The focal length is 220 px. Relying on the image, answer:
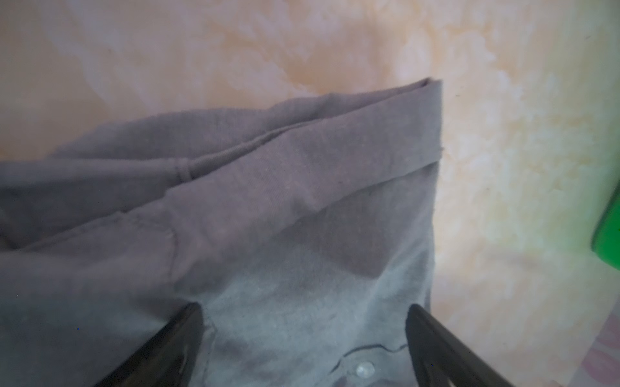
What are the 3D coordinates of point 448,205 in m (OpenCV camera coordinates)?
(0.110, 0.008, 0.163)

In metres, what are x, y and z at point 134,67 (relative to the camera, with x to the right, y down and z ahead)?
(-0.064, -0.045, 0.083)

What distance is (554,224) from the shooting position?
228 millimetres

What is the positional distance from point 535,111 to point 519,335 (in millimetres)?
257

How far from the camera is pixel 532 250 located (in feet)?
0.74

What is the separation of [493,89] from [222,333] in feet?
0.75

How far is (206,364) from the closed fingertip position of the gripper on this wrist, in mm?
71

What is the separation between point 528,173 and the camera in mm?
189

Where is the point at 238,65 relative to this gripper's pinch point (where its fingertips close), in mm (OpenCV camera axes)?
(-27, -103, 0)

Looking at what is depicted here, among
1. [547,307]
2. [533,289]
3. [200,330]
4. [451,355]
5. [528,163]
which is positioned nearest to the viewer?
[451,355]

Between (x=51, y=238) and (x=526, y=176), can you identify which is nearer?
(x=51, y=238)

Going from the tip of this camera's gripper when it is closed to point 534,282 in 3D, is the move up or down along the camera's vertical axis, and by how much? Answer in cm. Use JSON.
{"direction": "down", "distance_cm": 4.3}

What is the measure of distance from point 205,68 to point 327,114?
0.06 meters

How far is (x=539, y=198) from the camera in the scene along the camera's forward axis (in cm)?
20.6

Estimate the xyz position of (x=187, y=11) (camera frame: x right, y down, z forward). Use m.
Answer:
(-0.044, -0.066, 0.084)

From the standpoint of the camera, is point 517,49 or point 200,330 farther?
point 517,49

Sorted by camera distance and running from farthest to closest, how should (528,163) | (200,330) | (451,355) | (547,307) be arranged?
1. (547,307)
2. (528,163)
3. (200,330)
4. (451,355)

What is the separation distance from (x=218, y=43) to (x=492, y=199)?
0.22 m

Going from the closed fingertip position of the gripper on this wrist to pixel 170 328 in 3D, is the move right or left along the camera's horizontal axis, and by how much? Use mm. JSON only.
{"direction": "left", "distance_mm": 47}

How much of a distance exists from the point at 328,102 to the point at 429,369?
0.372 ft

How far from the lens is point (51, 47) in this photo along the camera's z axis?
0.07m

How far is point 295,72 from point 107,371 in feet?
0.51

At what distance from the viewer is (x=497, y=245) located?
201 millimetres

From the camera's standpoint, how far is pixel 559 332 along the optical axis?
311 millimetres

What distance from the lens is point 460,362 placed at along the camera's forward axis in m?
0.06

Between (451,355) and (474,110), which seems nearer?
(451,355)

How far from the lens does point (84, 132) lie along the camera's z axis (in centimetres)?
8.2
